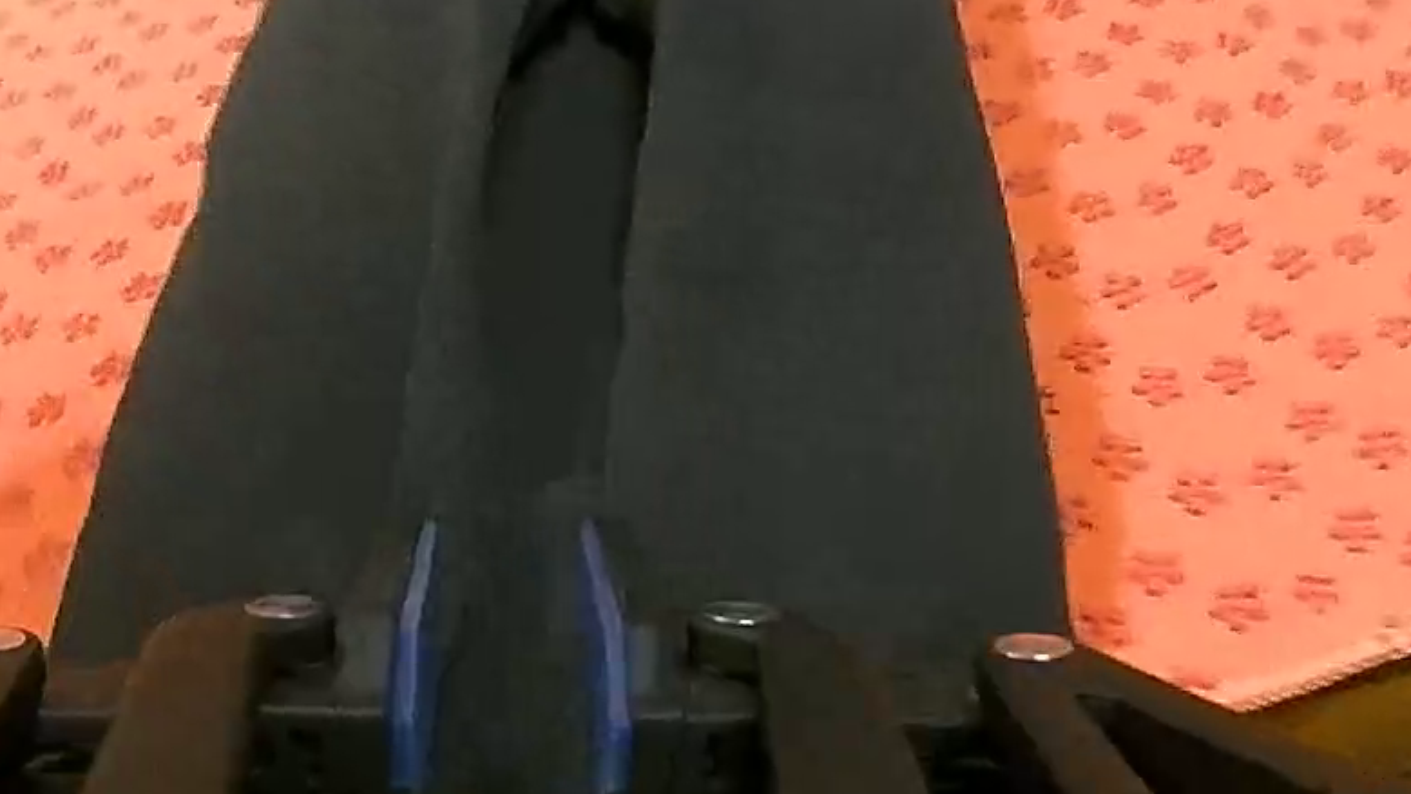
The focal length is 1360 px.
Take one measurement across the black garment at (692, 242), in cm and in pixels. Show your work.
True size ≈ 19.0 cm
Edge pixels: (139, 358), (995, 179)
Apparent size = √((995 - 139)² + (358 - 179)²) = 875 px
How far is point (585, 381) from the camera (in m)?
0.27
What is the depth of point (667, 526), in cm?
23.0
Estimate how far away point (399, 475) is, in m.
0.25
